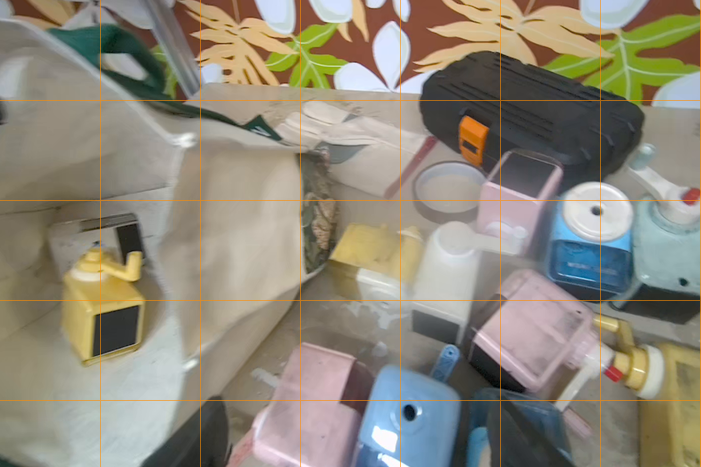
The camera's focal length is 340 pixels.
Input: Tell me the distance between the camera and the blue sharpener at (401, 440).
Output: 198mm
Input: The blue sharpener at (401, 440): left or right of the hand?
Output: right
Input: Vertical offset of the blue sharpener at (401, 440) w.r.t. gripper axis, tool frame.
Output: down: 106mm
